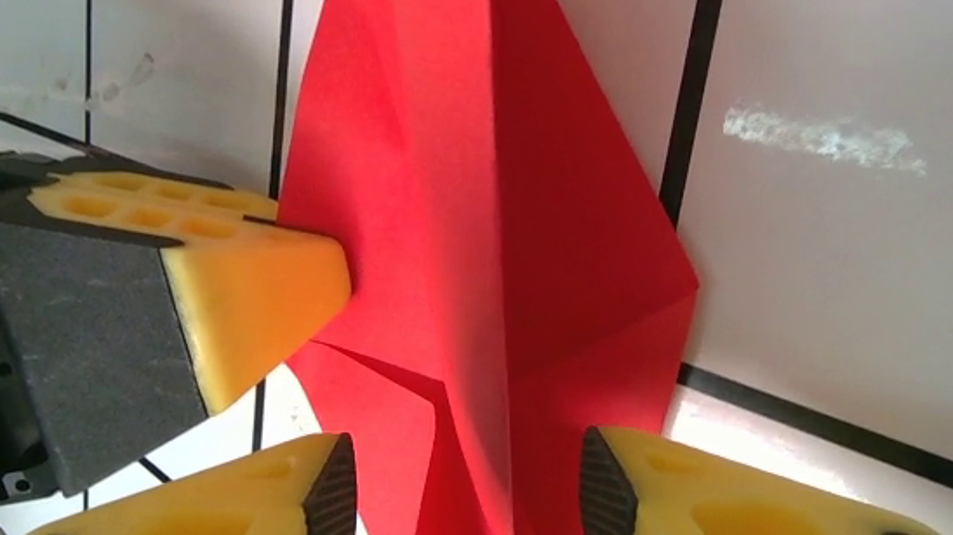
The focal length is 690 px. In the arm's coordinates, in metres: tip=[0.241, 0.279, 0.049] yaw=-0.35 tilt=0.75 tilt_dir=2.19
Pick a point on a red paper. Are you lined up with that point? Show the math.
Red paper: at (567, 247)
Going straight down, the gripper lands at: (564, 409)
Offset right in the picture ≈ 0.000 m
Offset up in the picture ≈ 0.027 m
Picture right, in the arm's axes = (cos(yaw), sin(yaw)) = (cos(-0.35), sin(-0.35)) = (0.939, -0.343)
Picture up, in the arm's axes = (-sin(yaw), cos(yaw)) = (0.343, 0.939)
Move = offset right × picture right + offset up × picture up = 0.000 × (0.939, -0.343) + 0.027 × (0.343, 0.939) = (0.009, 0.025) m
New position = tip + move = (0.241, 0.279) + (0.009, 0.025) = (0.250, 0.304) m
Length of the move = √(0.009² + 0.025²) = 0.027 m
Lined up (within 0.02 m)? 0.027 ≥ 0.02, so no
